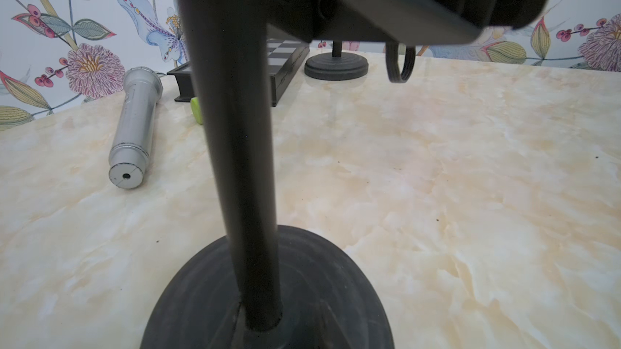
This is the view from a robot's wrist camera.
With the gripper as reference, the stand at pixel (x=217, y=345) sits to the left.
